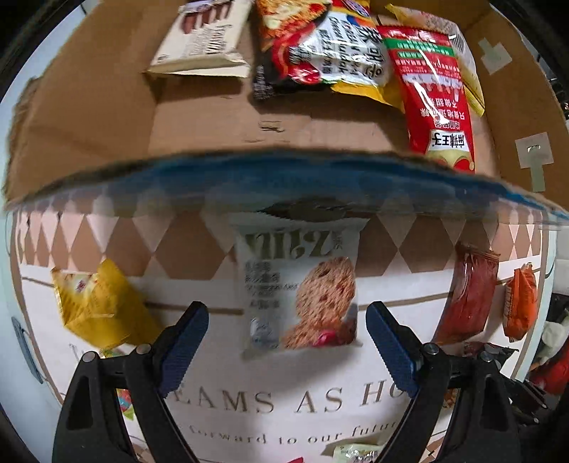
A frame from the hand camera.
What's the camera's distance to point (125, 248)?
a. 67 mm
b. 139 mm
b. 139 mm
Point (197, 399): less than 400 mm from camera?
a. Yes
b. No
a. Yes
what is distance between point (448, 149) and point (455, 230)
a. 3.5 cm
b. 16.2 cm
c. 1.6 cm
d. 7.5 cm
d. 7.5 cm
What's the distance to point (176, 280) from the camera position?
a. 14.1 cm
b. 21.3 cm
a. 14.1 cm
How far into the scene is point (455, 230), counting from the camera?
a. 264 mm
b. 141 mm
b. 141 mm
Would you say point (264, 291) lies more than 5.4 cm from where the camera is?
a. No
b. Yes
b. Yes
